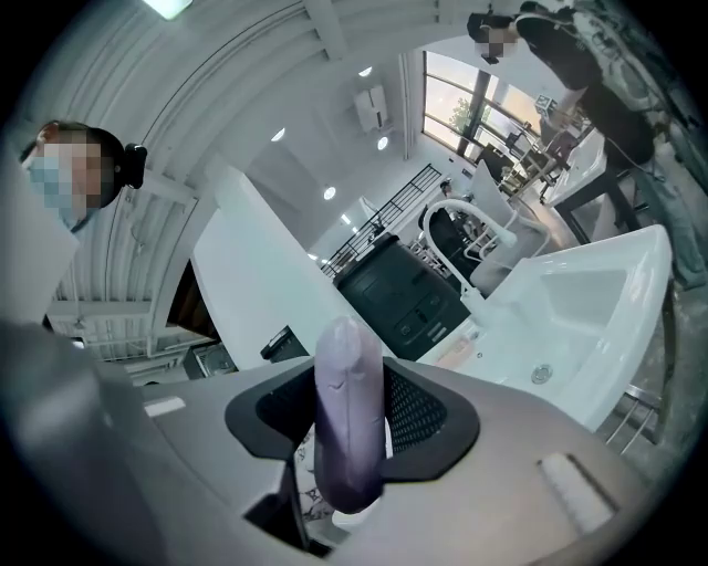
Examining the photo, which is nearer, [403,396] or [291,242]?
[403,396]

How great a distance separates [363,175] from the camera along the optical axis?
5.793m

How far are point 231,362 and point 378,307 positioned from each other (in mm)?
2046

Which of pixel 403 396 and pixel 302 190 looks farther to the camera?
pixel 302 190

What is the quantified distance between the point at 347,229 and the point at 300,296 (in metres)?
6.295

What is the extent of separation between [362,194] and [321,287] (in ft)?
22.215

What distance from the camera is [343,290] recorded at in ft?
3.076

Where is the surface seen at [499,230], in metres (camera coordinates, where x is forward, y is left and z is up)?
(0.252, -0.273, 0.090)

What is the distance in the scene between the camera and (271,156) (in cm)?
364.8

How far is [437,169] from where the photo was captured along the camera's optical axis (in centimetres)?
530.1

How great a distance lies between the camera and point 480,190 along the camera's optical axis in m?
0.791

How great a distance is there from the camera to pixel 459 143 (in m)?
4.009

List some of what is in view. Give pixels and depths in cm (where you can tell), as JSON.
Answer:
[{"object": "sink", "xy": [575, 300]}, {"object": "pink dish", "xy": [454, 348], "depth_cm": 44.6}]

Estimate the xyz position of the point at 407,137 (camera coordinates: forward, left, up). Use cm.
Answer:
(482.9, -189.0, 505.4)

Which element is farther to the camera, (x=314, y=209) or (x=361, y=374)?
(x=314, y=209)

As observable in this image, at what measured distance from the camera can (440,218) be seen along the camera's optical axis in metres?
1.413

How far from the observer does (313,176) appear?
15.997ft

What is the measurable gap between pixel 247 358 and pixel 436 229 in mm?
2048
